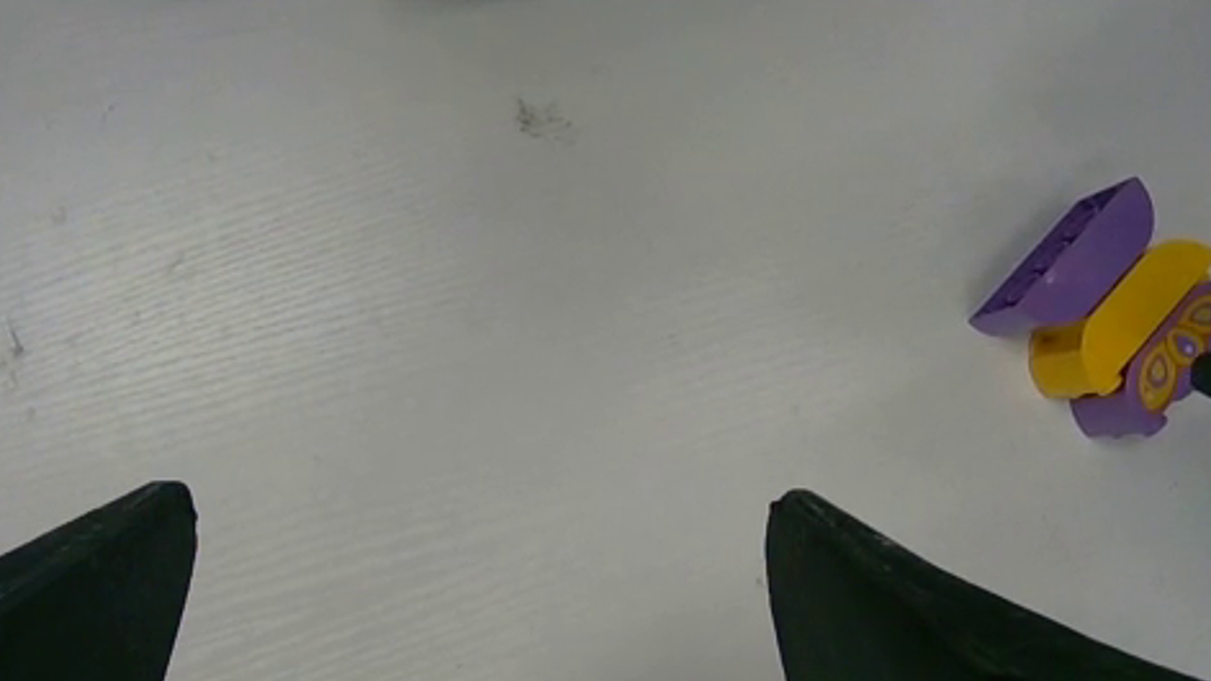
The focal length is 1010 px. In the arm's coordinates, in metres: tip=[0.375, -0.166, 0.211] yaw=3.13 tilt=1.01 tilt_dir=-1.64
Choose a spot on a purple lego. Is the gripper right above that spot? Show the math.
Purple lego: pixel (1104, 235)
Spot straight below the gripper: (442, 514)
Gap right in the image: about 0.222 m
Gap up in the image: about 0.095 m
Image right, in the arm's axes = (cos(yaw), sin(yaw)) = (cos(3.13), sin(3.13)) = (-1.000, 0.012)
Image up, in the arm's axes = (-sin(yaw), cos(yaw)) = (-0.012, -1.000)
Move = gap right * image right + gap up * image up = 0.222 * (-1.000, 0.012) + 0.095 * (-0.012, -1.000) = (-0.223, -0.092) m
Goal = tip + move = (0.375, -0.166) + (-0.223, -0.092) = (0.152, -0.258) m
Distance to move = sqrt((-0.223)^2 + (-0.092)^2) = 0.241 m
Lined up (within 0.02 m)? 0.241 >= 0.02, so no
